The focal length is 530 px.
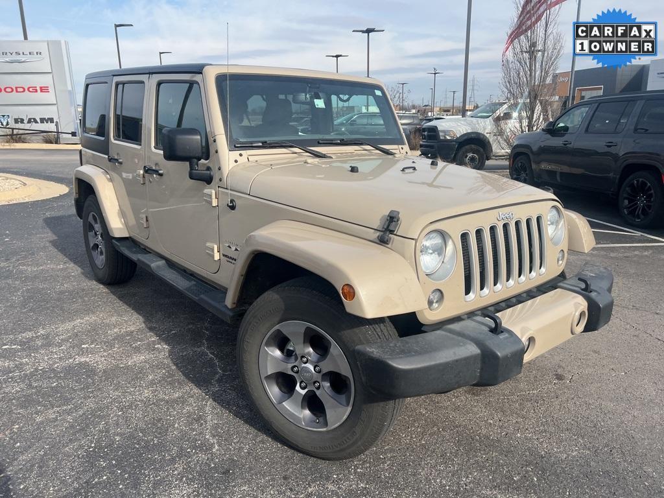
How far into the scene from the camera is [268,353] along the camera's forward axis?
107 inches

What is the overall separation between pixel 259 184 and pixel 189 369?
4.66 feet

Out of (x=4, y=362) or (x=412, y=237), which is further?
(x=4, y=362)

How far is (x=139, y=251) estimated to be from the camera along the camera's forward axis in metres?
4.45

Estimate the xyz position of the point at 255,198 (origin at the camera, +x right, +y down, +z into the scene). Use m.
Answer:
(-0.44, -0.29, 3.03)

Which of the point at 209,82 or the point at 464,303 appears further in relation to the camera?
the point at 209,82

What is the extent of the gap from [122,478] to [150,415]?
0.53 metres

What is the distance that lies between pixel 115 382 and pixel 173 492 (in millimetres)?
1206

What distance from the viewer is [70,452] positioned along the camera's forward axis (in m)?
2.70

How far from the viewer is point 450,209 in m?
2.50

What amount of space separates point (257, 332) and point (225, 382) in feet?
2.74

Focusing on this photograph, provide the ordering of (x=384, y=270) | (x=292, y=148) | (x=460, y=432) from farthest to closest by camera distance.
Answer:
(x=292, y=148), (x=460, y=432), (x=384, y=270)

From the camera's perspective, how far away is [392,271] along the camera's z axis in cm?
227

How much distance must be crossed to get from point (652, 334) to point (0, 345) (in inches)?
197

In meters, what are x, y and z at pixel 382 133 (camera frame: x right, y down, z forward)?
(0.40, -0.92, 4.18)

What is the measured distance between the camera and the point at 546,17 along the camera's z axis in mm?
13688

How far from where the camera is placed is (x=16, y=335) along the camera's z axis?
162 inches

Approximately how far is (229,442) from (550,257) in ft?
6.72

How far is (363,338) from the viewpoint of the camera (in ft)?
7.56

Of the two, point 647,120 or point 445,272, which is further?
point 647,120

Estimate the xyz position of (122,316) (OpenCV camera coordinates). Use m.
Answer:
(-1.79, 0.58, 4.50)

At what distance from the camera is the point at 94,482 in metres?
2.49

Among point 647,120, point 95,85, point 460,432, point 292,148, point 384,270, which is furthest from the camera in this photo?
point 647,120
